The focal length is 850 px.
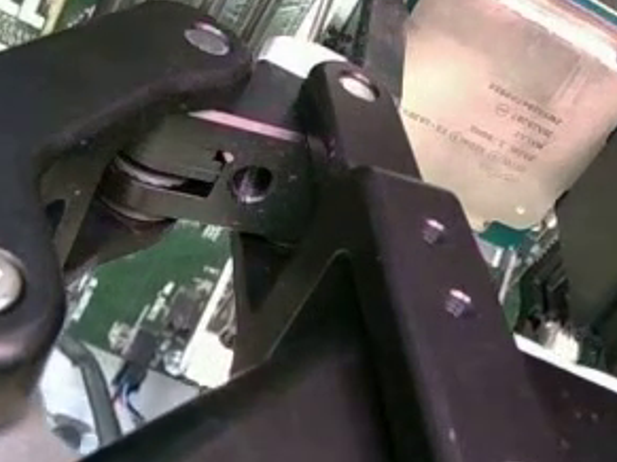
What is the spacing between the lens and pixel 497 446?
0.215 ft

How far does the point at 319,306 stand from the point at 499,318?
0.02 meters

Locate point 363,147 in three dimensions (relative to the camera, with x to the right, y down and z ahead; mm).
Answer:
(7, -10, 98)

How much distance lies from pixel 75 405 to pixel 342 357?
0.767ft

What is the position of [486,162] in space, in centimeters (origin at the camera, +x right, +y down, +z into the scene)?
(3.2, -1.3, 15.1)

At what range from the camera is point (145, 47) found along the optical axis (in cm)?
10.0

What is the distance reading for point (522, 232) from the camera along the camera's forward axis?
0.16 m

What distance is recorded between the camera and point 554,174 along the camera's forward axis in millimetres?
151

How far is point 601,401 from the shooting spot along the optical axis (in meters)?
0.09

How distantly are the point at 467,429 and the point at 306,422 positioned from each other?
13 millimetres

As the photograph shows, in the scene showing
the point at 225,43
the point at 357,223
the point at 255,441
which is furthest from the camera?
the point at 225,43

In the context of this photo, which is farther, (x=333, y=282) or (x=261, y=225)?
(x=261, y=225)

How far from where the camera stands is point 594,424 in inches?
3.23

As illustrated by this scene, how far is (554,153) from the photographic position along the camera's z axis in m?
0.15

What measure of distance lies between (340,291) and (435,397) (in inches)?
0.88

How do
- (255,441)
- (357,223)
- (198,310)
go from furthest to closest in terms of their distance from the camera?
(198,310)
(357,223)
(255,441)

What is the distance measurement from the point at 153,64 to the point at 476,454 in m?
0.06

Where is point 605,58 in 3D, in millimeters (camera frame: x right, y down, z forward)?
(50, -29, 137)

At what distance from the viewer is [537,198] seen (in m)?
0.15

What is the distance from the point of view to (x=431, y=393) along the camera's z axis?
6.8cm

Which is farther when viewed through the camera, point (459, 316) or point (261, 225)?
point (261, 225)

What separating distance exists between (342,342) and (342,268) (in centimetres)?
1.2

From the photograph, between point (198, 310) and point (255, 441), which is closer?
point (255, 441)
